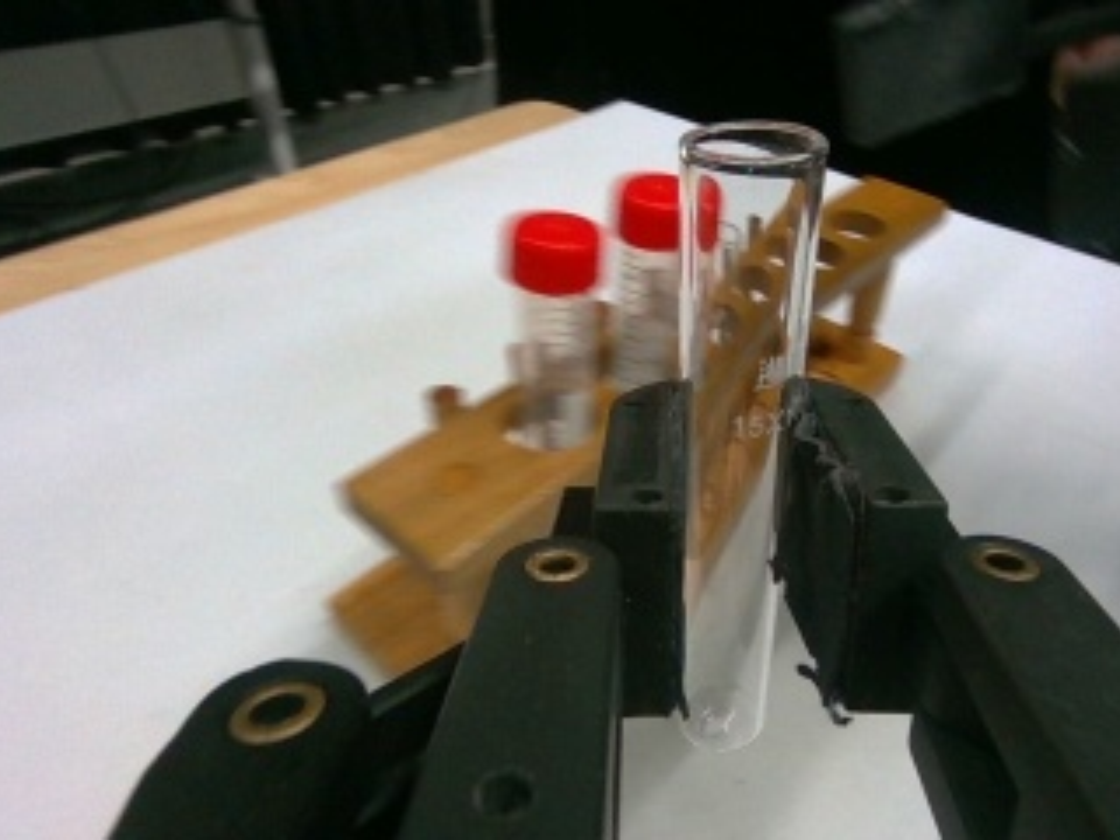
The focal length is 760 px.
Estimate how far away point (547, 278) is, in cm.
15.3
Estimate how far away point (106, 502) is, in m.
0.262
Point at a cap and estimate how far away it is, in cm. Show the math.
Position in the image: (554, 236)
Edges: (509, 253), (600, 253)
Span in pixels = 600 - 509 = 91 px
True span: about 1.8 cm
Depth = focal length * true span / span in pixels = 760 * 1.8 / 91 = 15.0 cm
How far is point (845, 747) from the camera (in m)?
0.213
